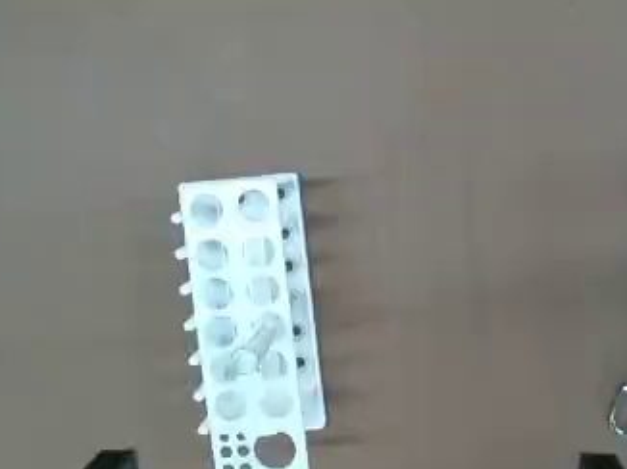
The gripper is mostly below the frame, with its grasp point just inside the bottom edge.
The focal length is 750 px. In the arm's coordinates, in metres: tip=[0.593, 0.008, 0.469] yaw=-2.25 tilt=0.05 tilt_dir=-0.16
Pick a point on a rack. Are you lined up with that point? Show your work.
Rack: pixel (249, 327)
Going straight down, the gripper lands at: (415, 233)
Offset right in the image ≈ -0.118 m
Offset up in the image ≈ -0.059 m
Image right, in the arm's axes = (cos(yaw), sin(yaw)) = (cos(-2.25), sin(-2.25)) = (-0.628, -0.778)
Image up, in the arm's axes = (-sin(yaw), cos(yaw)) = (0.778, -0.628)
Move = offset right · image right + offset up · image up = -0.118 · (-0.628, -0.778) + (-0.059) · (0.778, -0.628) = (0.028, 0.129) m
New position = tip + move = (0.593, 0.008) + (0.028, 0.129) = (0.621, 0.137) m
Length of the move = √(0.028² + 0.129²) = 0.132 m
Lined up (within 0.02 m)? 0.132 ≥ 0.02, so no
